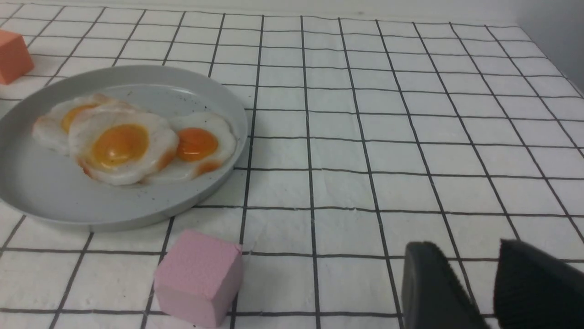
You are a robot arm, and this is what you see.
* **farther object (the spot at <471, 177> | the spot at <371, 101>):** The spot at <371, 101>
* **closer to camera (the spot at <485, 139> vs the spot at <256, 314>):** The spot at <256, 314>
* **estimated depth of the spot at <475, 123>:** 37.5 cm
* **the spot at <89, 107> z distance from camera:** 35.3 cm
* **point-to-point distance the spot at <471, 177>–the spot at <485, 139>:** 5.5 cm
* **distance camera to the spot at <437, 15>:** 52.9 cm
